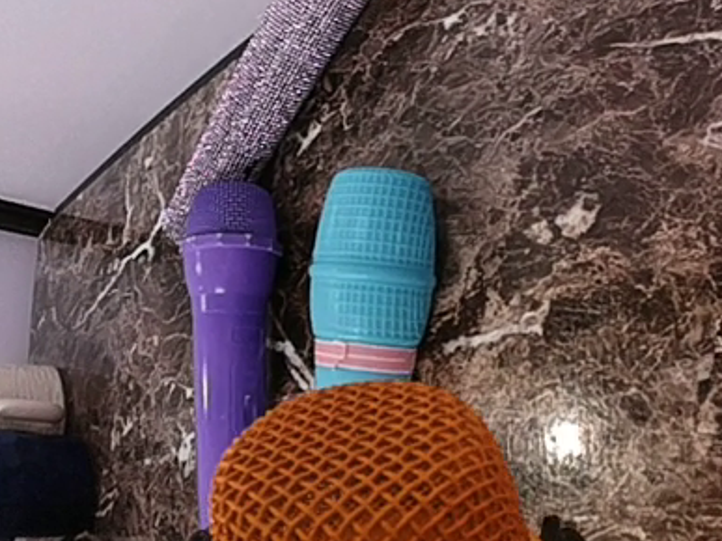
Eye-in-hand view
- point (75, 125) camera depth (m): 0.528
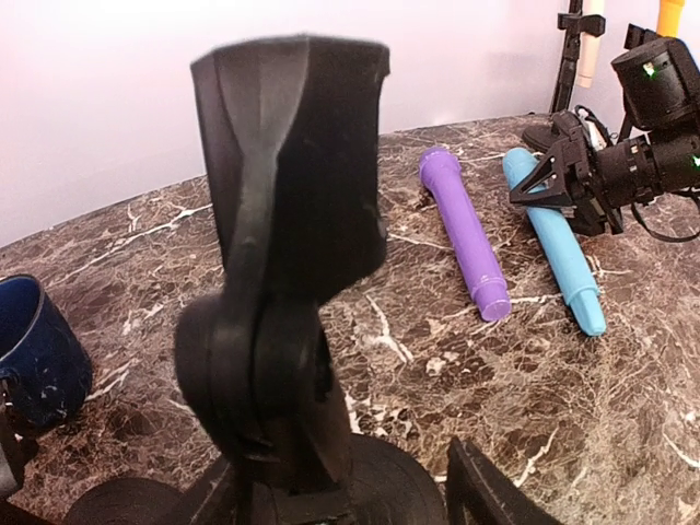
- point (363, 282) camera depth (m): 0.316
